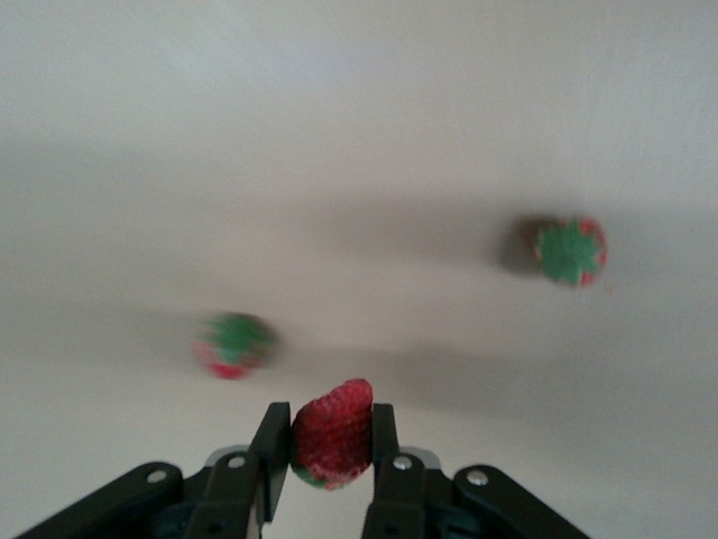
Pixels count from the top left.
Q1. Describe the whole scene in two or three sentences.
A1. Two black gripper fingers reach in from the bottom edge and hold a strawberry between their tips. Two other strawberries rest on a plain, pale surface beyond, one to the left and one to the right, both looking blurry. Soft shadows stretch across the surface.

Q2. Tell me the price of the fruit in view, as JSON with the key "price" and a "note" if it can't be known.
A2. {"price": null, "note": "The price can't be told from the photo."}

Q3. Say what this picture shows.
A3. A black two-fingered gripper holds a red strawberry above a pale surface where two more strawberries with green leaves sit.

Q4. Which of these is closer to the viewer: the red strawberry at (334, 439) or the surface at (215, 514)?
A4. The nearer one is the surface at (215, 514).

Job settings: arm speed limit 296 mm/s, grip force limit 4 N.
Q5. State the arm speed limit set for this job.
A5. The arm speed limit is 296 mm/s.

